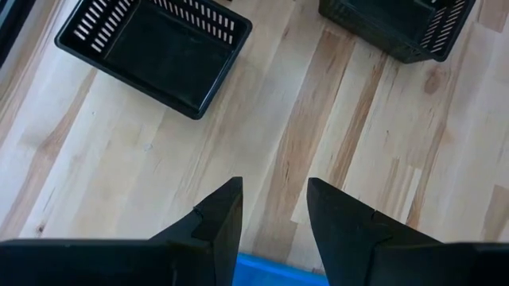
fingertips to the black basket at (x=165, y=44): Left 119 mm, up 65 mm and forward 228 mm.
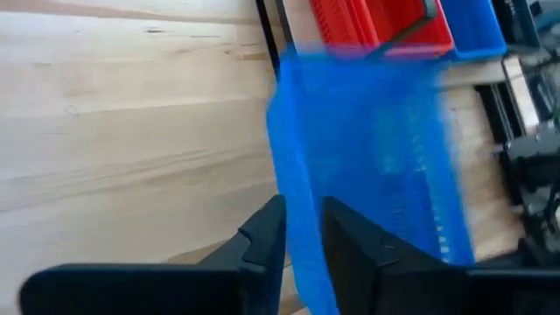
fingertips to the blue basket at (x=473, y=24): Right 242 mm, up 97 mm and forward 313 mm.
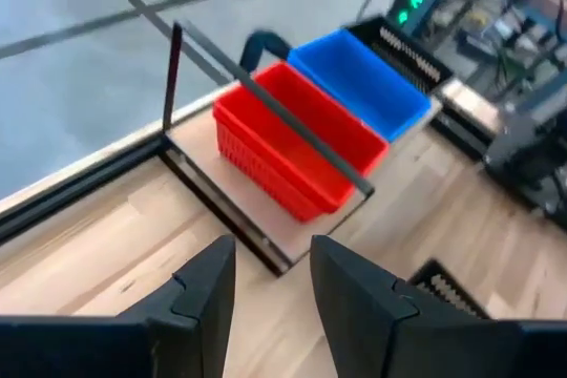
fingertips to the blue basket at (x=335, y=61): Right 107 mm, up 65 mm and forward 397 mm.
